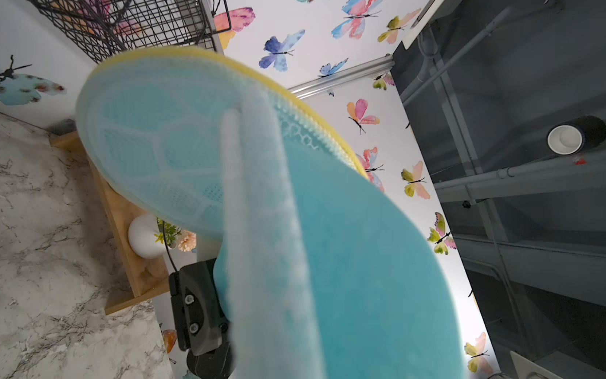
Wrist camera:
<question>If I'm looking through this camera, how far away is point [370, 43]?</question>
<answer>75.6 cm</answer>
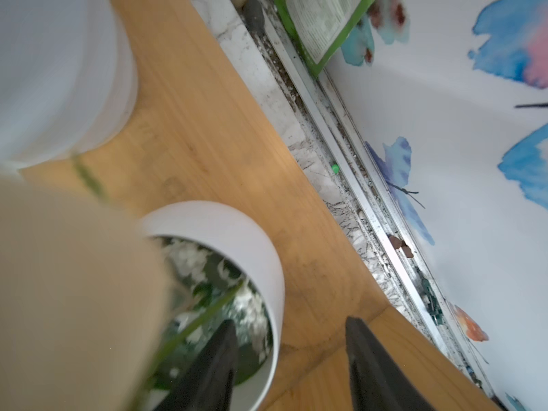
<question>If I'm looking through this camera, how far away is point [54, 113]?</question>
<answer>8.6 cm</answer>
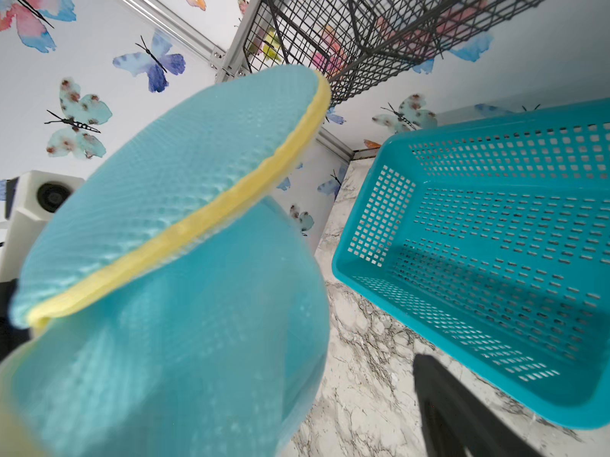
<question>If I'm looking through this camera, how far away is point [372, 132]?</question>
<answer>62.3 cm</answer>
